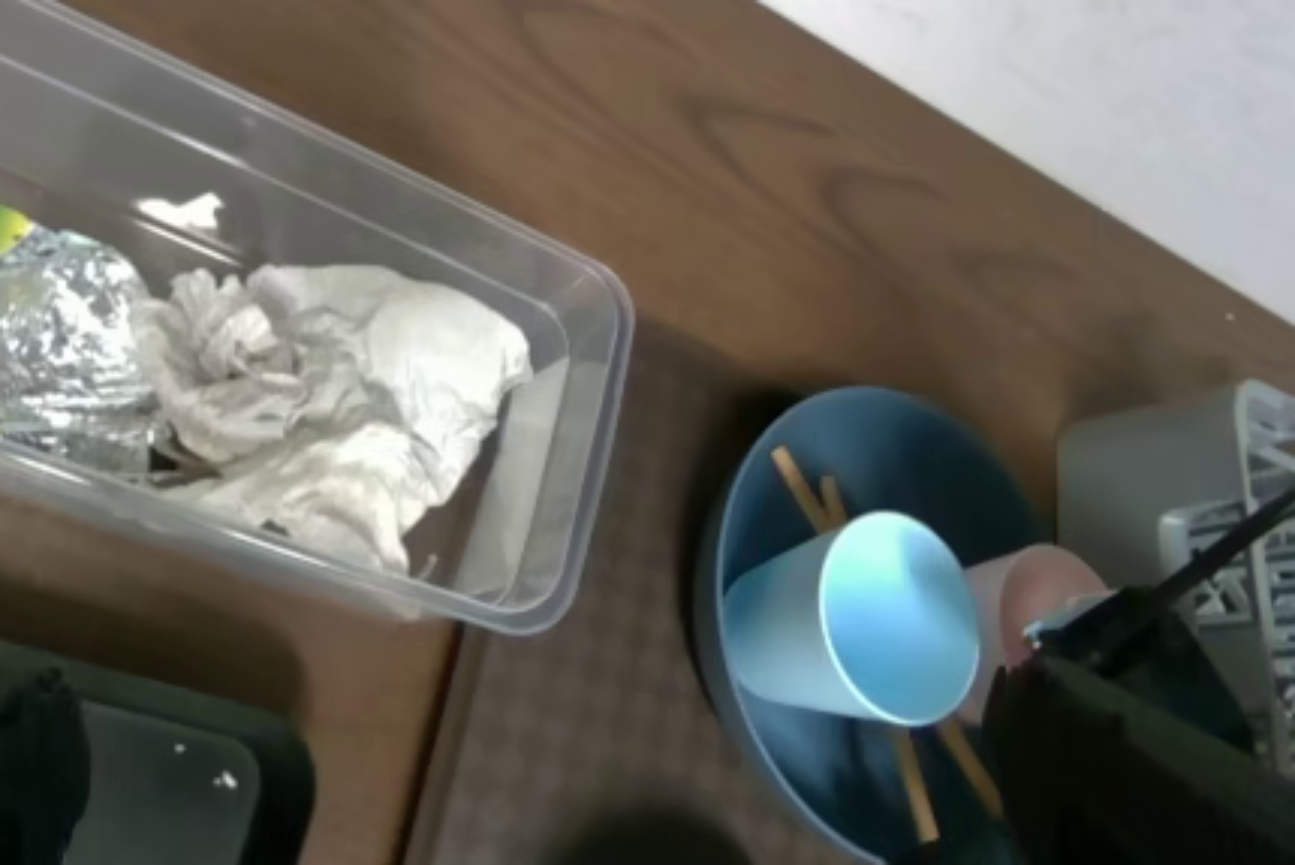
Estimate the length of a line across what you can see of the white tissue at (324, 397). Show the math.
True size: about 13.5 cm
Endpoints: (133, 326), (477, 454)
Apparent size = sqrt((477 - 133)^2 + (454 - 326)^2) = 367 px
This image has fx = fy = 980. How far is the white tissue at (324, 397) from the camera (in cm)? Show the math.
Distance = focal length * true size / apparent size = 980 * 13.5 / 367 = 36.0 cm
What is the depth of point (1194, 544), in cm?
47.2
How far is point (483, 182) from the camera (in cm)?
46.0
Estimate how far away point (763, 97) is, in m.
0.555
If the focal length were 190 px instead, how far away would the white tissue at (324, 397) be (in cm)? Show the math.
Distance = focal length * true size / apparent size = 190 * 13.5 / 367 = 7.0 cm
